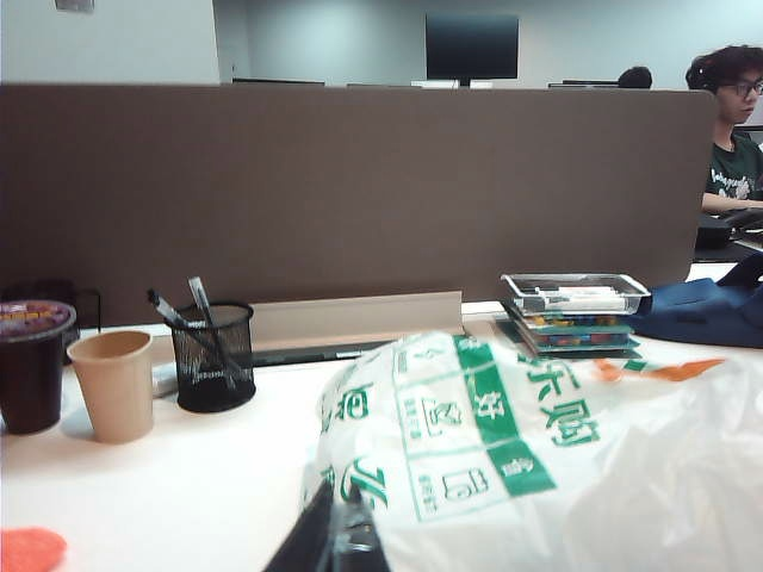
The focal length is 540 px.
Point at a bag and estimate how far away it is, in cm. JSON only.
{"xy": [700, 310], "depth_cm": 74.8}
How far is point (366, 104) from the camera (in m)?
0.73
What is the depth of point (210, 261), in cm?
75.4
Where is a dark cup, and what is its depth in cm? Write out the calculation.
Pixel: (32, 324)
Opposite edges: (38, 300), (38, 430)
Apparent size = 430 - 300 = 130 px
Physical size ≈ 12.9 cm
Distance from the camera = focal length × physical size / apparent size = 540 × 12.9 / 130 = 53.6 cm
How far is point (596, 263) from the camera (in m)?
0.88
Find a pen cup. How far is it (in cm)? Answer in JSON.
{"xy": [212, 386], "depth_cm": 57.9}
